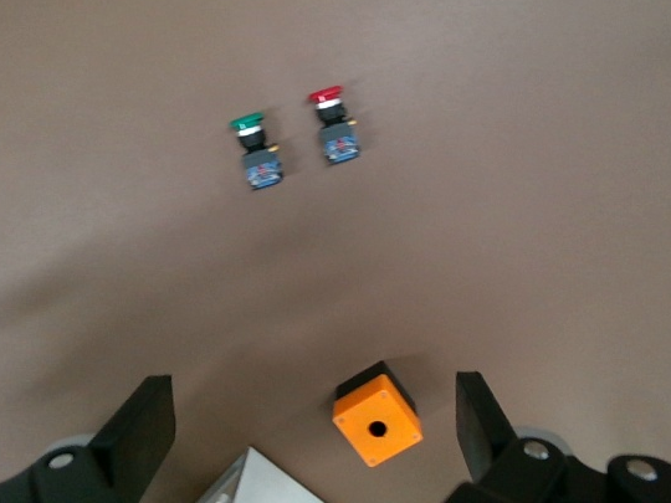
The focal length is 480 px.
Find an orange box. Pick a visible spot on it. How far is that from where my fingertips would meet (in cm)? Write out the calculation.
Where the fingertips would meet: pixel (315, 381), depth: about 16.4 cm
Orange box: pixel (375, 416), depth: about 54.1 cm
Forward = object depth - fingertip depth = 54.1 - 16.4 = 37.7 cm
Right of the fingertips: about 4.3 cm
Down from the fingertips: about 17.7 cm
Straight-line distance = sqrt(forward^2 + right^2 + down^2) = sqrt(37.7^2 + 4.3^2 + 17.7^2) = 41.9 cm
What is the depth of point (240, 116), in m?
0.532
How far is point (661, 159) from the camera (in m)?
0.529
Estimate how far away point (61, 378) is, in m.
0.611
